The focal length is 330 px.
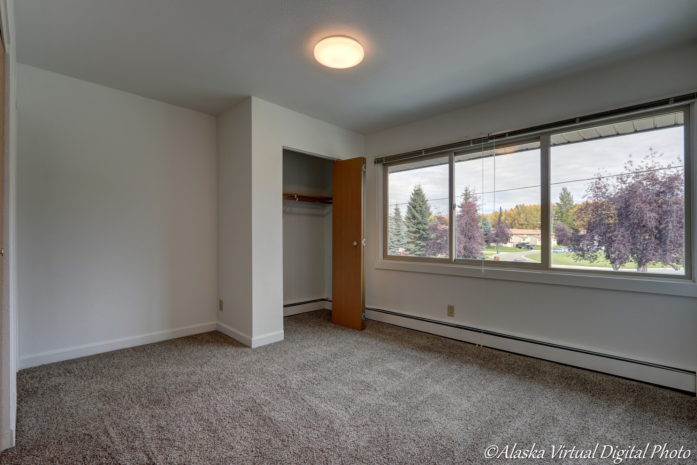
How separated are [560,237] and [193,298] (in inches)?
143

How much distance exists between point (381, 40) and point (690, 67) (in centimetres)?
216

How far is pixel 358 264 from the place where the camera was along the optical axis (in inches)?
149

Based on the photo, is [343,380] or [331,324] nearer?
[343,380]

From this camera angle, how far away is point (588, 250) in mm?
2715

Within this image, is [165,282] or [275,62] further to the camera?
[165,282]

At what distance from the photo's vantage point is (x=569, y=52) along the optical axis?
2355mm

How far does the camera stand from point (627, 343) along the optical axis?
247cm

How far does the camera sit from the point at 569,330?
8.96ft

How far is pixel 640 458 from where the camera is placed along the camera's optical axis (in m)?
1.62

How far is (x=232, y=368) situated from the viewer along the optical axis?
2639mm

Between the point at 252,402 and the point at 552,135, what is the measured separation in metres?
3.23

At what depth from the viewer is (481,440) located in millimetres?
1737

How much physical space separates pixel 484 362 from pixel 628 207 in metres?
1.67

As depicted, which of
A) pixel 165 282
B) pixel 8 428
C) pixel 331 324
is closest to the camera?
pixel 8 428

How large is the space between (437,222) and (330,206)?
176 cm

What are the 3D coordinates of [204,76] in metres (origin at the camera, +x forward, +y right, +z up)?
(2.74, -1.21, 1.30)

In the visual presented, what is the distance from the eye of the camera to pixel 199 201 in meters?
3.55

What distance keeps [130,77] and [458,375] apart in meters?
3.63

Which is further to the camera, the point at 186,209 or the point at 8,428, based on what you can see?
the point at 186,209

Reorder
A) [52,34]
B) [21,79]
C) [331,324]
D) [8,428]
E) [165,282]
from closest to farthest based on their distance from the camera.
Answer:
[8,428] < [52,34] < [21,79] < [165,282] < [331,324]

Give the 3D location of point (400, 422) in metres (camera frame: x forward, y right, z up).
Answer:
(1.89, 0.30, -1.10)

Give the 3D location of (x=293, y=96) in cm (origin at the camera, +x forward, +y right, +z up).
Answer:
(316, -53, 132)
